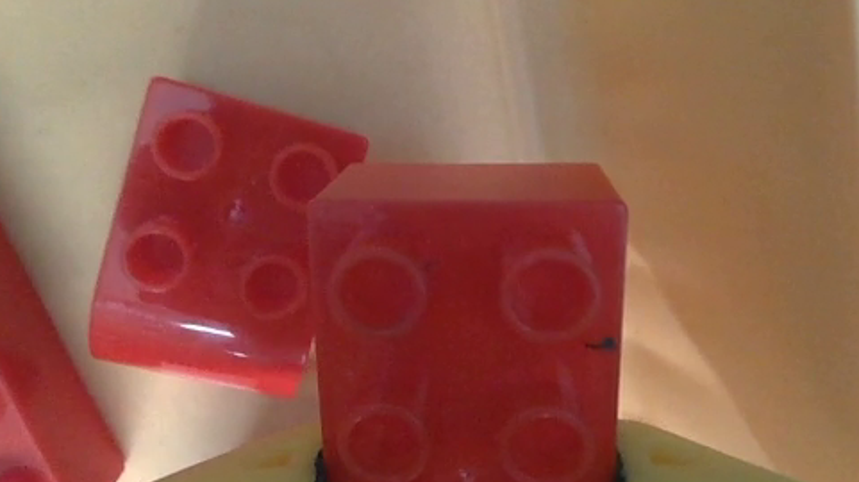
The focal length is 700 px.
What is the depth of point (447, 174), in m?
0.080
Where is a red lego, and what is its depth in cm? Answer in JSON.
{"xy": [468, 279], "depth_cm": 6.9}
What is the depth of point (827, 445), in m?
0.088
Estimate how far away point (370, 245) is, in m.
0.068
